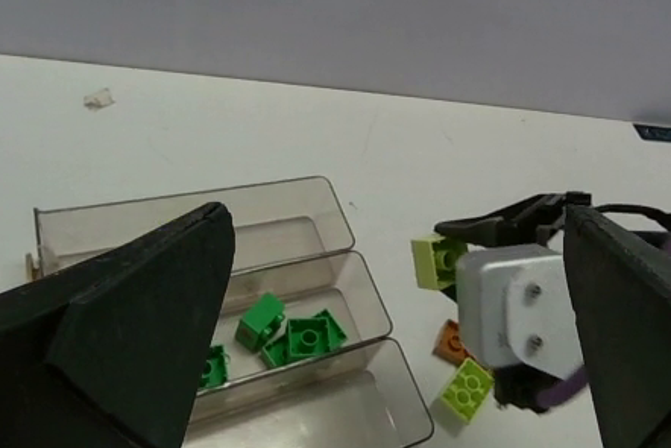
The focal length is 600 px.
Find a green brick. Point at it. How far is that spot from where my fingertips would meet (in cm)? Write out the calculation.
Where the fingertips would meet: pixel (395, 218), depth: about 14.9 cm
Green brick: pixel (463, 395), depth: about 49.1 cm
Forward = object depth - fingertip depth = 49.1 - 14.9 = 34.2 cm
Right of the fingertips: about 4.4 cm
Down from the fingertips: about 18.5 cm
Straight-line distance = sqrt(forward^2 + right^2 + down^2) = sqrt(34.2^2 + 4.4^2 + 18.5^2) = 39.1 cm
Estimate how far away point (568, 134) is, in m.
0.82
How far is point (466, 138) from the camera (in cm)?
73.4
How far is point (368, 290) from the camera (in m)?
0.49
